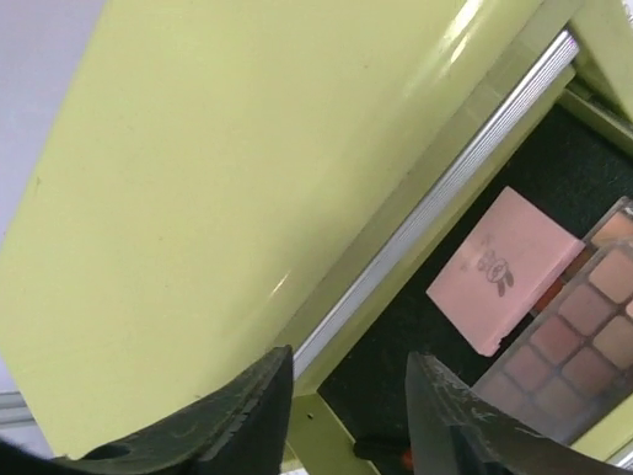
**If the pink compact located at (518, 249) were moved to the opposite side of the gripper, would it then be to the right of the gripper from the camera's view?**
No

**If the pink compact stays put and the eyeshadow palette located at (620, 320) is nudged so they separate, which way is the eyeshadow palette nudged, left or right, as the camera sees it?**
Right

